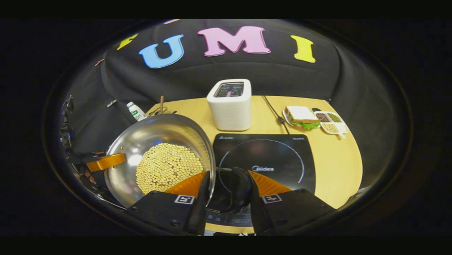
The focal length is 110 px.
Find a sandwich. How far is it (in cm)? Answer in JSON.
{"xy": [300, 118], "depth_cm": 29.4}
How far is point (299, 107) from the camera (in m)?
0.325
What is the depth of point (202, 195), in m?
0.080
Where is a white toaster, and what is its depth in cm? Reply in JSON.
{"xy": [230, 104], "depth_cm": 26.4}
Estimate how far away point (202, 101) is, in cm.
55.7
